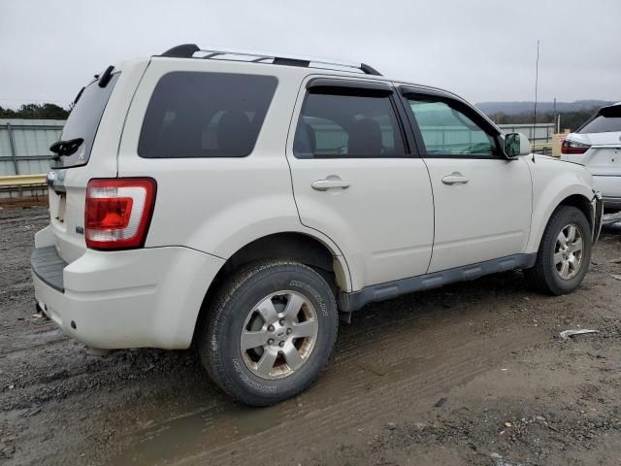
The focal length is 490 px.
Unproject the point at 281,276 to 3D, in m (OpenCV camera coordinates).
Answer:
(-0.16, 0.25, 2.80)

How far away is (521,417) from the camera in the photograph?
2.70 m

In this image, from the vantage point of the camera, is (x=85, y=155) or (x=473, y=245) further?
(x=473, y=245)

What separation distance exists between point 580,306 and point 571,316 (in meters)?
0.31

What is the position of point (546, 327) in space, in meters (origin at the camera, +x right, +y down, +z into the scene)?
(1.90, 0.76, 3.96)

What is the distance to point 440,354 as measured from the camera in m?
3.52

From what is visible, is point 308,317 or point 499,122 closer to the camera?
point 308,317

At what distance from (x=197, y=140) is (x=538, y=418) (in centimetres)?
239

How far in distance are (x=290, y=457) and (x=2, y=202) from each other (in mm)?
13692

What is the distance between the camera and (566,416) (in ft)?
8.87

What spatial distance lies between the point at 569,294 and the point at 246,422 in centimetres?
348

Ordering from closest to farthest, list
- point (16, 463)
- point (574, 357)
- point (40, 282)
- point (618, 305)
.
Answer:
point (16, 463) < point (40, 282) < point (574, 357) < point (618, 305)

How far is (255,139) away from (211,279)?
836mm

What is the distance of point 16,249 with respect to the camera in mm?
7473

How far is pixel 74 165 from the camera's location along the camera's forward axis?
8.84ft

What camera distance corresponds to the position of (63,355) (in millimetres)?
3648

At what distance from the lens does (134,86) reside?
2.50 meters

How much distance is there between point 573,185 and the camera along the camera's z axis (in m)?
4.50

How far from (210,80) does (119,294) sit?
1244 millimetres

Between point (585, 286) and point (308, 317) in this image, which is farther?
point (585, 286)

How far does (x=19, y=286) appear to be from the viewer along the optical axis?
5.42 metres

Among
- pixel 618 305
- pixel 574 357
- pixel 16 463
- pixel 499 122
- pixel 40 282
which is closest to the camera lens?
pixel 16 463

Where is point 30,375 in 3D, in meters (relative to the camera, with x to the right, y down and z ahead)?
(-1.90, 0.97, 3.35)
